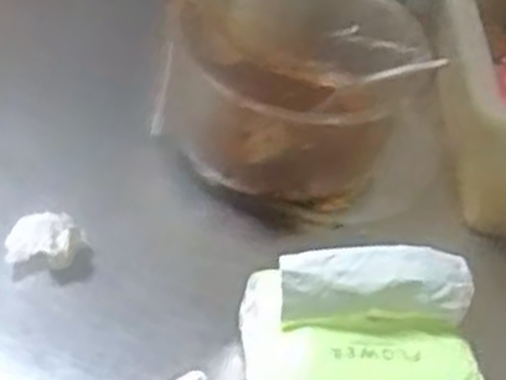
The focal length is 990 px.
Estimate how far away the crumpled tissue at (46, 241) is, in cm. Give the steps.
Endpoints: (4, 243), (88, 243)
Real span ≈ 5.3 cm
Span in pixels = 88 − 4 = 84 px
Depth = focal length × real span ÷ span in pixels = 990 × 5.3 ÷ 84 = 62.5 cm
